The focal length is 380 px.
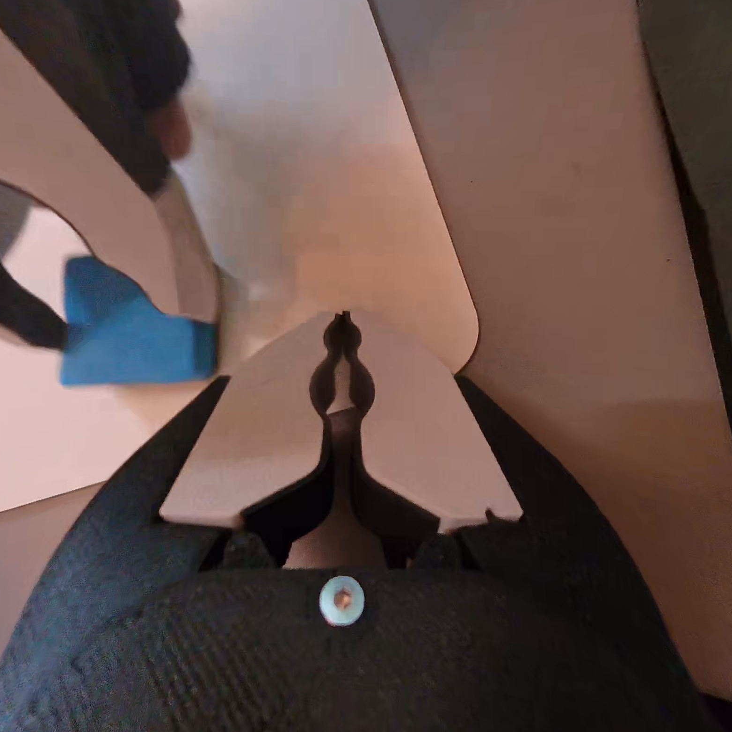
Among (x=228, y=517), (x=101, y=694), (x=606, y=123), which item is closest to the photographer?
(x=101, y=694)

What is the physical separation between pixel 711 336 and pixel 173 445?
0.599 ft

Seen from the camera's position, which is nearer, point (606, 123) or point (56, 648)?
point (56, 648)

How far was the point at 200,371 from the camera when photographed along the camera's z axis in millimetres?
130

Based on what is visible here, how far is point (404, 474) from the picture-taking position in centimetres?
7.3

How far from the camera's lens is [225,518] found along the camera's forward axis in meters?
0.064

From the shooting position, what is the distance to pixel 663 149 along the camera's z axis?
0.149 meters

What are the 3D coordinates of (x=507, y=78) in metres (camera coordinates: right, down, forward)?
(0.057, -0.119, 0.151)

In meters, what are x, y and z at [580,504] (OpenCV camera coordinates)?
(0.037, 0.024, 0.071)

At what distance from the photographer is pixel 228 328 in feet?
0.483

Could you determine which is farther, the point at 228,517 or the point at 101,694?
the point at 228,517

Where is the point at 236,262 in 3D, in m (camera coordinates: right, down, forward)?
(-0.053, -0.043, 0.148)

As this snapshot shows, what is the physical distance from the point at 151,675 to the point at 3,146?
0.094 metres

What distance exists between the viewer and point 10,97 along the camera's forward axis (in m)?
0.061

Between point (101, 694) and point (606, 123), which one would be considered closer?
point (101, 694)

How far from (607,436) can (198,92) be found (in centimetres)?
21.5

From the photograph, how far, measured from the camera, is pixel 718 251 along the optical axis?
0.445 ft

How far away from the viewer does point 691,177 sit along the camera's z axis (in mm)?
139

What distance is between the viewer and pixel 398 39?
0.152 m

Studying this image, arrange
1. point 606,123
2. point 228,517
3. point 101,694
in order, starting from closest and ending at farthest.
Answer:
point 101,694
point 228,517
point 606,123

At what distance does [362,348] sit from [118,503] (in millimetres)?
66

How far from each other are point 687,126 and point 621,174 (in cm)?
2.2

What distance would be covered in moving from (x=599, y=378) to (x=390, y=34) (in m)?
0.164
